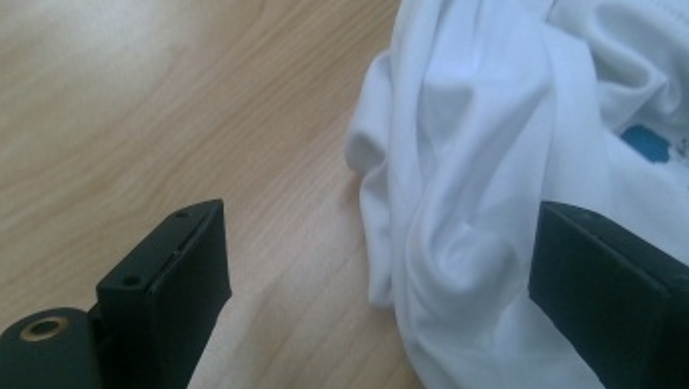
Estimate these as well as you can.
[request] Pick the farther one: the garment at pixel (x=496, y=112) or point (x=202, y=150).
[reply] point (x=202, y=150)
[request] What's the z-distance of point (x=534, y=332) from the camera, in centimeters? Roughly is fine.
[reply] 9
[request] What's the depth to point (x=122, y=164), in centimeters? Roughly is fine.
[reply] 15
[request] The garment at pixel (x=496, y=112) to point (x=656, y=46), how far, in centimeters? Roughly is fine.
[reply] 4
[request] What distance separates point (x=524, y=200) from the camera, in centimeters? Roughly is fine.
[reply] 9
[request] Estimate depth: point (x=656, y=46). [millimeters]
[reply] 102
